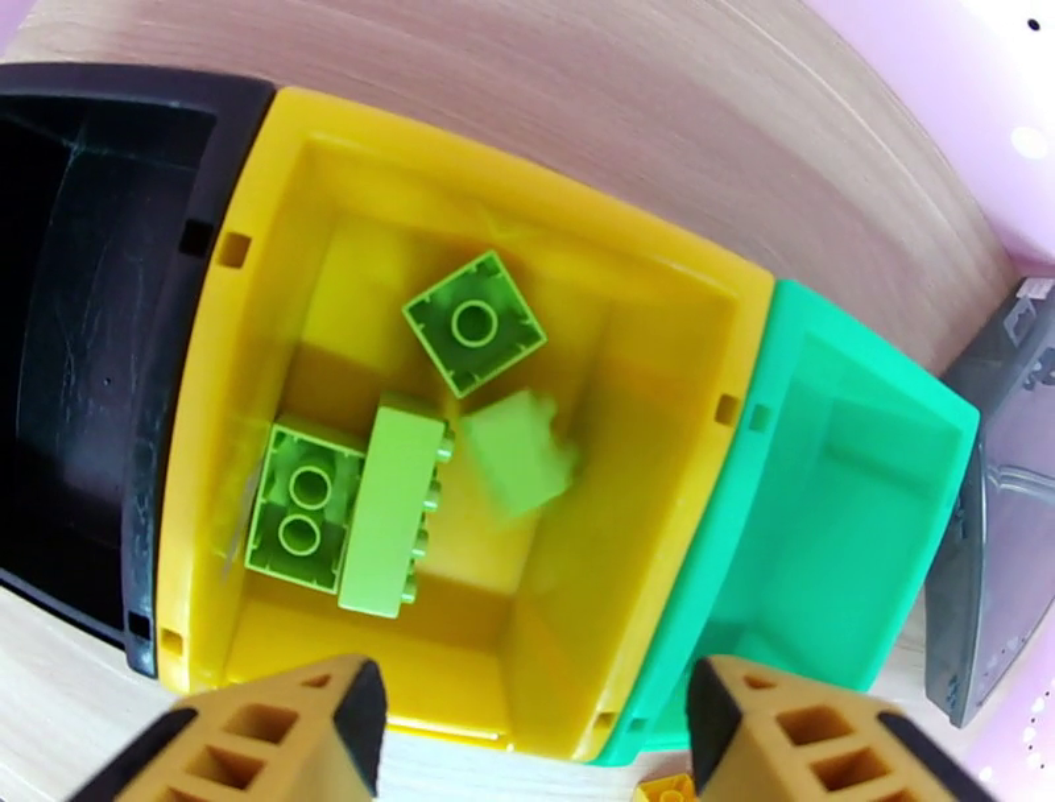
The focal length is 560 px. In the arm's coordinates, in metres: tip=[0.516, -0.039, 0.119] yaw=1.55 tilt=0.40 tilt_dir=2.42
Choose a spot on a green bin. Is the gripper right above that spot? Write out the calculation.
Green bin: pixel (844, 501)
Where the gripper would land: (455, 498)
Error right in the picture ≈ 0.157 m
Error up in the picture ≈ -0.009 m
Picture right, in the arm's axes = (cos(yaw), sin(yaw)) = (cos(1.55), sin(1.55)) = (0.021, 1.000)
Picture up, in the arm's axes = (-sin(yaw), cos(yaw)) = (-1.000, 0.021)
Move = error right × picture right + error up × picture up = 0.157 × (0.021, 1.000) + (-0.009) × (-1.000, 0.021) = (0.012, 0.157) m
Goal = tip + move = (0.516, -0.039) + (0.012, 0.157) = (0.528, 0.118) m
Distance to move = √(0.012² + 0.157²) = 0.157 m
Lined up (within 0.02 m)? 0.157 ≥ 0.02, so no
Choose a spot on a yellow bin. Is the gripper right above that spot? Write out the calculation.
Yellow bin: pixel (238, 249)
Where the gripper would land: (455, 498)
Error right in the picture ≈ -0.054 m
Error up in the picture ≈ 0.078 m
Picture right, in the arm's axes = (cos(yaw), sin(yaw)) = (cos(1.55), sin(1.55)) = (0.021, 1.000)
Picture up, in the arm's axes = (-sin(yaw), cos(yaw)) = (-1.000, 0.021)
Move = error right × picture right + error up × picture up = -0.054 × (0.021, 1.000) + 0.078 × (-1.000, 0.021) = (-0.079, -0.052) m
Goal = tip + move = (0.516, -0.039) + (-0.079, -0.052) = (0.437, -0.091) m
Distance to move = √((-0.079)² + (-0.052)²) = 0.095 m
Lined up (within 0.02 m)? 0.095 ≥ 0.02, so no
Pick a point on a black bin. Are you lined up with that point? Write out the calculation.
Black bin: pixel (81, 330)
Where the gripper would land: (455, 498)
Error right in the picture ≈ -0.142 m
Error up in the picture ≈ 0.065 m
Picture right, in the arm's axes = (cos(yaw), sin(yaw)) = (cos(1.55), sin(1.55)) = (0.021, 1.000)
Picture up, in the arm's axes = (-sin(yaw), cos(yaw)) = (-1.000, 0.021)
Move = error right × picture right + error up × picture up = -0.142 × (0.021, 1.000) + 0.065 × (-1.000, 0.021) = (-0.068, -0.141) m
Goal = tip + move = (0.516, -0.039) + (-0.068, -0.141) = (0.448, -0.180) m
Distance to move = √((-0.068)² + (-0.141)²) = 0.157 m
Lined up (within 0.02 m)? 0.157 ≥ 0.02, so no
